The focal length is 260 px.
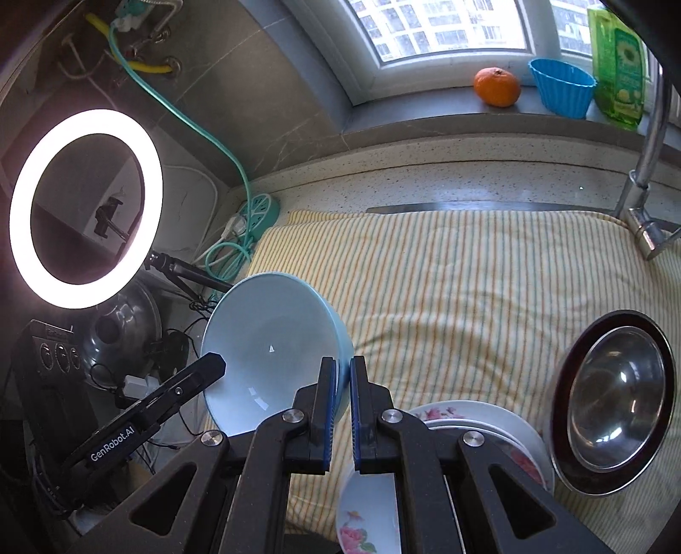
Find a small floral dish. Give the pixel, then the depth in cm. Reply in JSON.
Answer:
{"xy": [362, 512], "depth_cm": 17.4}

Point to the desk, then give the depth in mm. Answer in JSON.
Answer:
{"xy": [468, 179], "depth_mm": 344}

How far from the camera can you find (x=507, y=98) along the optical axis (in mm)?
237

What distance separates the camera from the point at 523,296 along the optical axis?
0.721 ft

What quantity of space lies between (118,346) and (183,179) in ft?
1.412

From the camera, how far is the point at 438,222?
30.4 centimetres

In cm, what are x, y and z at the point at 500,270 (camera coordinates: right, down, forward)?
(16.8, -2.8, 24.4)

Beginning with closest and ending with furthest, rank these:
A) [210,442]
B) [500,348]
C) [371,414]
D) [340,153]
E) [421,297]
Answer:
[210,442] → [371,414] → [500,348] → [421,297] → [340,153]

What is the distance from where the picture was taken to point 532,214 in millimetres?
246

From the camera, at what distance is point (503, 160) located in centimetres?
32.5

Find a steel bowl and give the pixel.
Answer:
(617, 396)

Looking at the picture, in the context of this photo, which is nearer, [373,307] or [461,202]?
[373,307]

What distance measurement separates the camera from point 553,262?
21.6cm

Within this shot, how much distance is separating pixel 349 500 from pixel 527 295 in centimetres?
25.6

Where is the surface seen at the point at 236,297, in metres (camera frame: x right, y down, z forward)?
(-0.069, 0.000, 0.162)

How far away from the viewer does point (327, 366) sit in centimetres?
10.9

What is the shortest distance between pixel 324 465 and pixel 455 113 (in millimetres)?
434

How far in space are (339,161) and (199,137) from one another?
317mm

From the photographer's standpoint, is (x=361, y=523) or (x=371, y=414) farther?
(x=361, y=523)

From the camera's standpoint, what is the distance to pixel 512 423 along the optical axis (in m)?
0.167
